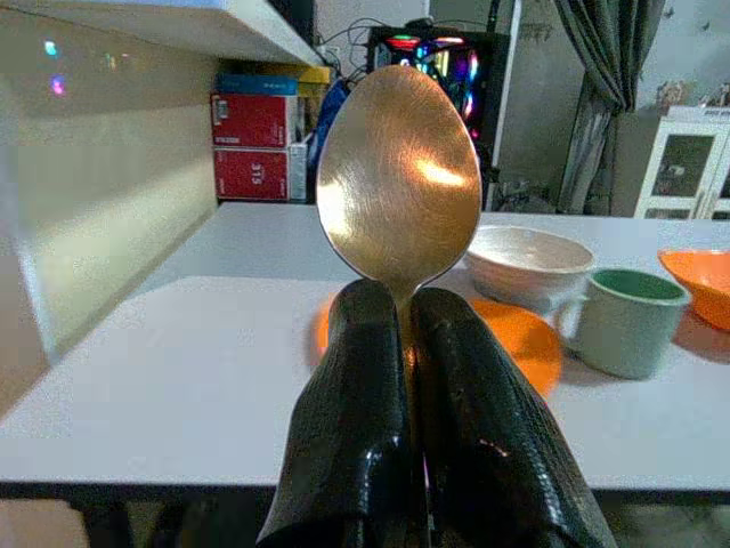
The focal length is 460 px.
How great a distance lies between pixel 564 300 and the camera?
0.50 m

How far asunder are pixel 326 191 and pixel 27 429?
1.065 feet

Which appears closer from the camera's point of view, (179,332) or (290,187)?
(179,332)

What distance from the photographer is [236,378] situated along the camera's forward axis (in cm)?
37.8

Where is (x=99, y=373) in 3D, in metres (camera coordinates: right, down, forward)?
(-0.215, 0.085, 0.376)

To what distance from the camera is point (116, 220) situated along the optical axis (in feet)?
1.85

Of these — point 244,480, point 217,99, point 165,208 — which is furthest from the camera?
point 217,99

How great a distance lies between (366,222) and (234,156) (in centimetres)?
87.3

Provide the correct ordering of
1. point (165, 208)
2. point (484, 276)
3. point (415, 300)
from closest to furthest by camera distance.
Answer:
1. point (415, 300)
2. point (484, 276)
3. point (165, 208)

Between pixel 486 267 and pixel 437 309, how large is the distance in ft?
1.39

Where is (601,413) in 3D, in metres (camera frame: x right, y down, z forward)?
(0.178, 0.108, 0.347)

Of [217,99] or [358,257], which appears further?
[217,99]

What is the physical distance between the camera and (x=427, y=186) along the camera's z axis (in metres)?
0.12

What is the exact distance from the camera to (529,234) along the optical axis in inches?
22.30

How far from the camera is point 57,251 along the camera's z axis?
1.474ft

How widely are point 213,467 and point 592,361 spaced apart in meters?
0.31

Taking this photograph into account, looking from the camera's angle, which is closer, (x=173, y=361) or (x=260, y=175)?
(x=173, y=361)

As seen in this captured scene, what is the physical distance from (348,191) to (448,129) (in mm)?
30

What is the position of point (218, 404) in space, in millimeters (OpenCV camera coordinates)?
(-109, 101, 346)

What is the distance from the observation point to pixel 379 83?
0.390ft

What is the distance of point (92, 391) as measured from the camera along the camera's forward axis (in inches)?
14.06

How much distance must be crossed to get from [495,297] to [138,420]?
0.37 m

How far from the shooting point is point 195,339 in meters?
0.43
